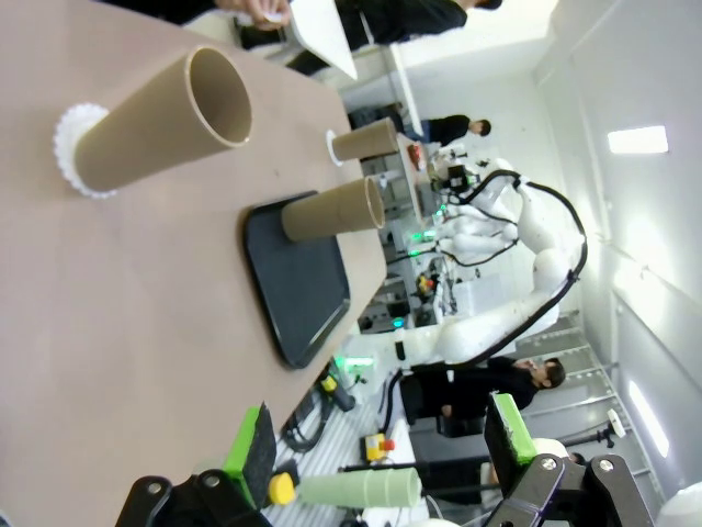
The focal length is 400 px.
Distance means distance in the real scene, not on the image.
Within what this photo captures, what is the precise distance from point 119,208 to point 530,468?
39.6 centimetres

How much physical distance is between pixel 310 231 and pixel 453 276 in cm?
260.1

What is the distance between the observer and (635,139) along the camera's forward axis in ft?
8.642

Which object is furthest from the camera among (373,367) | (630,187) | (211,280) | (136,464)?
(630,187)

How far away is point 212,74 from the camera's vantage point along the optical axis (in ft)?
0.964

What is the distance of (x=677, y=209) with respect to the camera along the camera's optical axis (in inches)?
91.11

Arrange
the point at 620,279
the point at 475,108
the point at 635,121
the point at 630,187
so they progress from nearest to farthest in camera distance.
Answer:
the point at 635,121
the point at 630,187
the point at 620,279
the point at 475,108

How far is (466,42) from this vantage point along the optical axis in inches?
138.86

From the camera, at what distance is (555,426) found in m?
3.982

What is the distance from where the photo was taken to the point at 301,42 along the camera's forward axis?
1.011 meters

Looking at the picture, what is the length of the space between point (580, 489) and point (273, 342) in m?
0.530

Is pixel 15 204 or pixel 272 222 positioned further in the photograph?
pixel 272 222

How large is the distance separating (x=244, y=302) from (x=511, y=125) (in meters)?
5.110

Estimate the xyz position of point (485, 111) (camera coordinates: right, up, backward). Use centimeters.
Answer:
(175.0, 206.0, -472.8)

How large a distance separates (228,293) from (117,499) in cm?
29.0

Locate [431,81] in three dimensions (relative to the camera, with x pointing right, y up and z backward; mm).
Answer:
(942, 2195, -4257)

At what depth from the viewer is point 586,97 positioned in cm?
335.5

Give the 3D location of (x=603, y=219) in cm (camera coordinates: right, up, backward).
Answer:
(274.5, 55.0, -371.2)

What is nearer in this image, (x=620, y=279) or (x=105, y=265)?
(x=105, y=265)

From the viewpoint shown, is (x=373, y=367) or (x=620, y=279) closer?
(x=373, y=367)

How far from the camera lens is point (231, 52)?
0.595 m

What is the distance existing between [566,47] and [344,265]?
4.070 meters

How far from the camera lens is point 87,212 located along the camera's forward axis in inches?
12.10
